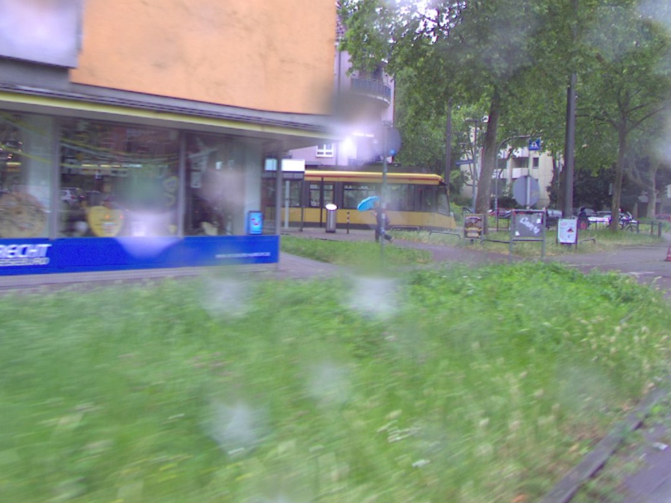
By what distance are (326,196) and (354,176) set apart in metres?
1.63

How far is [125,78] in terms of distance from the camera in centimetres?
1035

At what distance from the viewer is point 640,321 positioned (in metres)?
7.70

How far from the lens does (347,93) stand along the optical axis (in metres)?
44.4

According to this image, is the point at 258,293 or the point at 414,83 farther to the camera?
the point at 414,83

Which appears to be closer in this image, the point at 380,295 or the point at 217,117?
the point at 380,295

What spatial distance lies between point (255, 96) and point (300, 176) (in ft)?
52.4

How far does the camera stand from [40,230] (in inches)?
367

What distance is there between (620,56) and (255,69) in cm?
2764

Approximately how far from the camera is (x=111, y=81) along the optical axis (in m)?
10.1

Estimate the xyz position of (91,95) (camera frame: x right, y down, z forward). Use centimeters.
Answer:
(-353, -217, 882)

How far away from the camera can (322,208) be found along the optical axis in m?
31.3

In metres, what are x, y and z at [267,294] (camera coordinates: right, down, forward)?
(-0.68, 0.41, 6.43)

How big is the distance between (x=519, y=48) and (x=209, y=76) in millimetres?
16083

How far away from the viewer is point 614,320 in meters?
7.27

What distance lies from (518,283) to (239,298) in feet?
14.4

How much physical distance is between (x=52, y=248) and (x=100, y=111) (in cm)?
220

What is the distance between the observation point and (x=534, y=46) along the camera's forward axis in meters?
24.0

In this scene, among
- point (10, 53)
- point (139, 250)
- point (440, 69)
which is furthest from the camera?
point (440, 69)

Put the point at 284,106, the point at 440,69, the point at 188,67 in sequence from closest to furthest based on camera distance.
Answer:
the point at 188,67
the point at 284,106
the point at 440,69

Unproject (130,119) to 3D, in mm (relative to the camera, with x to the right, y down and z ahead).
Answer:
(-3369, -2085, 10162)

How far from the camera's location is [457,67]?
23.1 metres

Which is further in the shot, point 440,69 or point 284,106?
point 440,69
